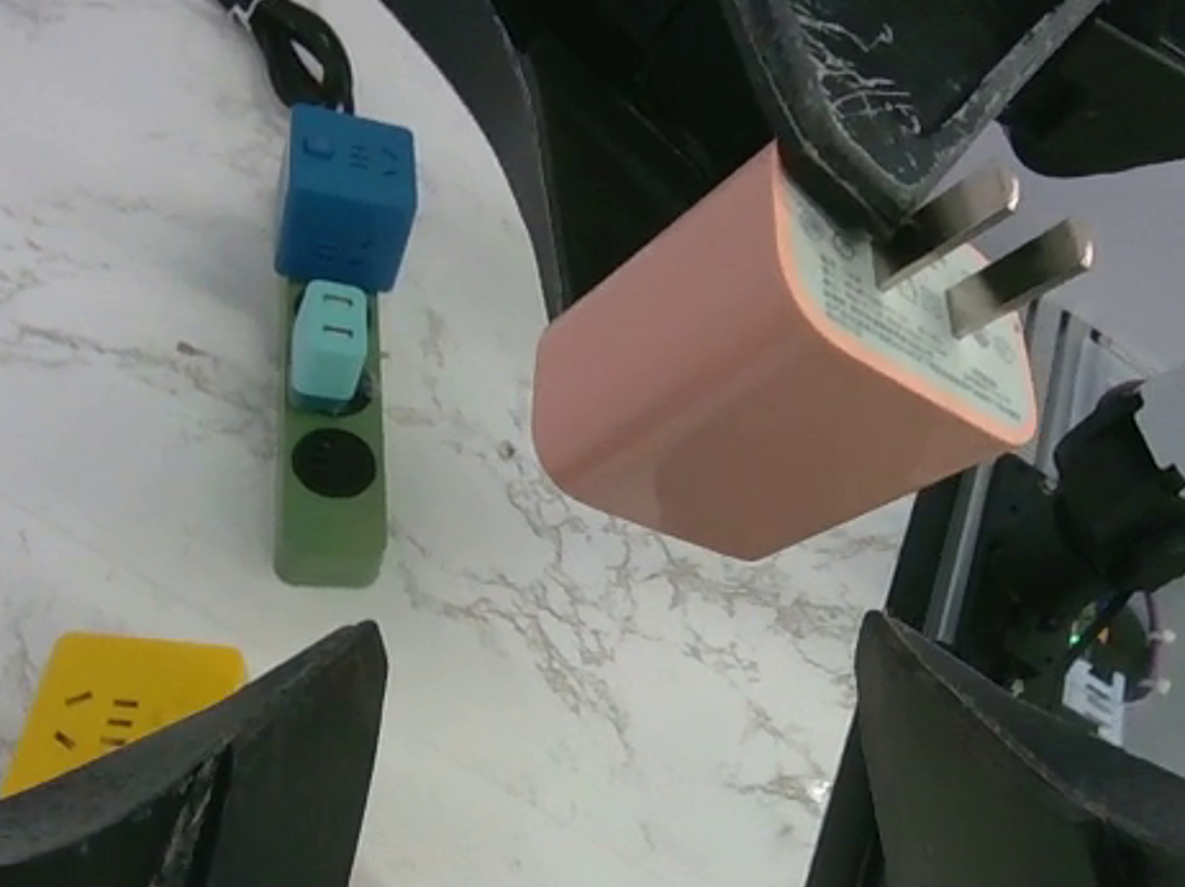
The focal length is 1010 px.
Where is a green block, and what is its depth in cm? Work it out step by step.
Position in the image: (332, 457)
Endpoints: (278, 434), (383, 434)
Span in the image = 383 - 278 = 105 px
Actual span: about 4.7 cm
Distance = focal length * actual span / span in the image = 1010 * 4.7 / 105 = 45.2 cm
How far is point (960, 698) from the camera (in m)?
0.108
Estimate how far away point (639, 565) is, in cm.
52.6
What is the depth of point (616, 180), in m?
0.156
